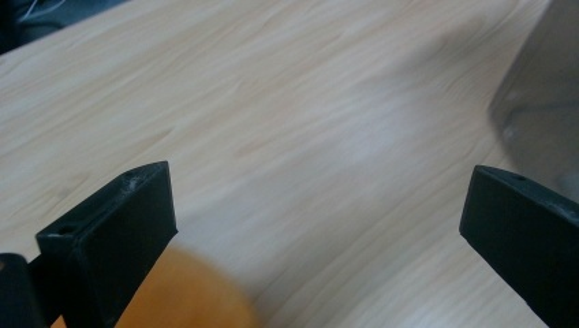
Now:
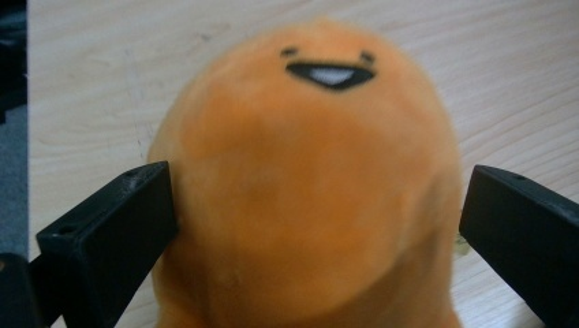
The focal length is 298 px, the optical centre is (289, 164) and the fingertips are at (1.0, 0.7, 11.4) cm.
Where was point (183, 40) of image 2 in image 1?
[40, 200]
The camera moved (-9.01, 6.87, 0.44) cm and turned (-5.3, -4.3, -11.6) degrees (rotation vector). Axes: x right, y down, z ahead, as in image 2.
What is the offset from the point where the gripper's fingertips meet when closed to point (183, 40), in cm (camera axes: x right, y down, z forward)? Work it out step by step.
Same point in image 1: (40, 200)
Lens distortion: small
With the camera's turn undone = (40, 200) rotated by (5.3, 4.3, 11.6) degrees = (76, 126)
Parallax in x = 76 - 183 = -107 px
Pixels from centre = 76 - 289 = -213 px
Depth = (focal length * move right - pixels from centre * move ahead) / parallax = (298 * (-9.01) - (-213) * 0.44) / (-107) = (-2684.98 - (-93.72)) / (-107) = -2591.26 / (-107) = 24.2 cm
Right of the camera ~ -8.7 cm
Down from the camera ~ -10.2 cm
Offset = (right, down, depth) - fingertips = (-8.7, -10.2, 24.2) - (1.0, 0.7, 11.4) = (-9.7, -10.9, 12.8) cm
Would the fingertips close on that exact spot? no
